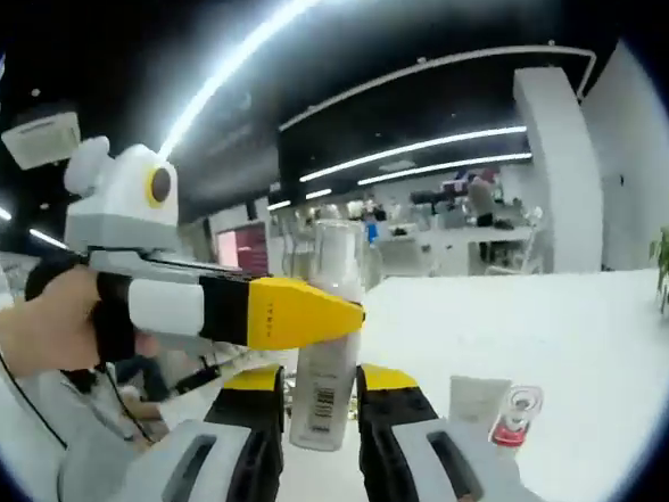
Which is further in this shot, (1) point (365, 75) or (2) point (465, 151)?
(2) point (465, 151)

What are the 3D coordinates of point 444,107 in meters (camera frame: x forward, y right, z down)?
(3.004, 1.740, -2.244)

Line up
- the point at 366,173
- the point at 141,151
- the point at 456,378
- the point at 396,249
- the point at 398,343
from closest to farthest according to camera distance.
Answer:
the point at 141,151 < the point at 456,378 < the point at 398,343 < the point at 396,249 < the point at 366,173

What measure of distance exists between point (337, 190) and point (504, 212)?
3584 mm

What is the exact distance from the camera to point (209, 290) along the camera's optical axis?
0.263ft

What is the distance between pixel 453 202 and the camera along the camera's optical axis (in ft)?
15.256

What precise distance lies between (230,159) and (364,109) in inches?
126.87

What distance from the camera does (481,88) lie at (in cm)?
238.8

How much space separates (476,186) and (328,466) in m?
4.033

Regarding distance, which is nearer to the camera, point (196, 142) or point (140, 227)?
point (140, 227)

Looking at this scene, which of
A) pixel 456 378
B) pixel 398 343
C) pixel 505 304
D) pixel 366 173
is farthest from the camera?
pixel 366 173

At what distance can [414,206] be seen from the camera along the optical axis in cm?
506.1

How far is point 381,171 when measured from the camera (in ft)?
16.704

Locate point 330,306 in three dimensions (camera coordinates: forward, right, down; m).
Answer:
(0.092, -0.001, 0.022)

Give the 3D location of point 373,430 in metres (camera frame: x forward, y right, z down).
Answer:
(0.059, 0.013, 0.055)

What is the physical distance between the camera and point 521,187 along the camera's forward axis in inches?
152.28

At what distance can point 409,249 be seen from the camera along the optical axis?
6.699 feet

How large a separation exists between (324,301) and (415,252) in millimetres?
2041

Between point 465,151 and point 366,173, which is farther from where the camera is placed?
point 366,173

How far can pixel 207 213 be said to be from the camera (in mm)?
718

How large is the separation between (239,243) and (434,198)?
490.5 centimetres

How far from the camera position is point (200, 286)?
80 millimetres

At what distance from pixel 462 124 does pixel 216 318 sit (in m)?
4.619
